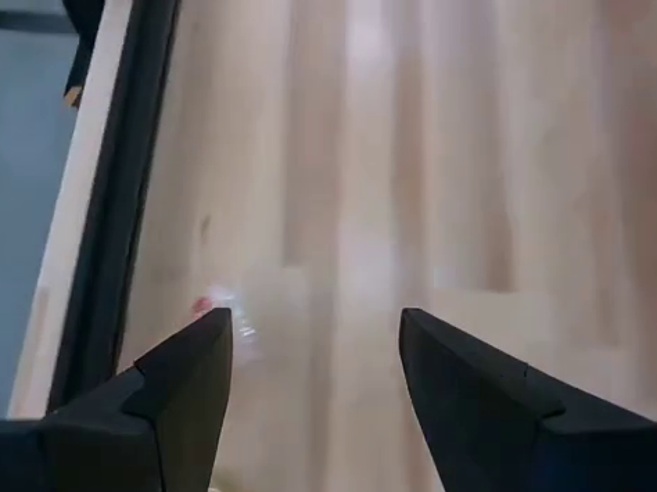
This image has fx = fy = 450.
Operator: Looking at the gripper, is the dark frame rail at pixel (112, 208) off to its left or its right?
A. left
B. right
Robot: A. left
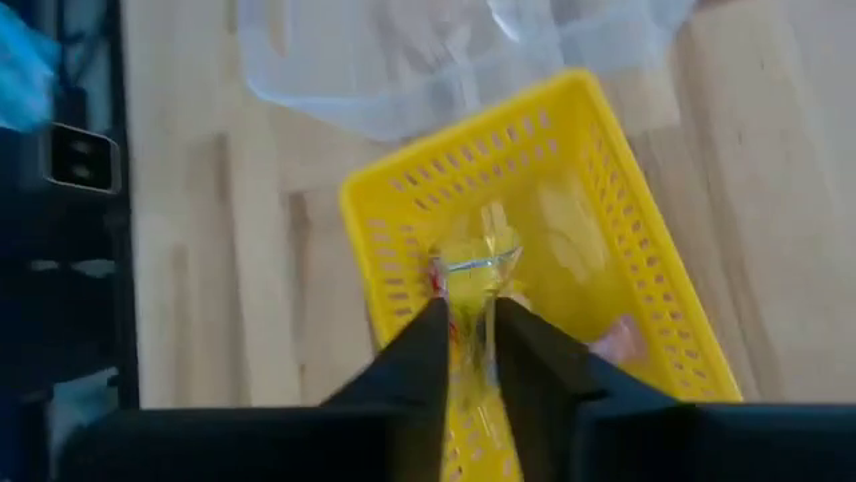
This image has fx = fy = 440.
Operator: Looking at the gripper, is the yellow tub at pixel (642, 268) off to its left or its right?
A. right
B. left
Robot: A. right
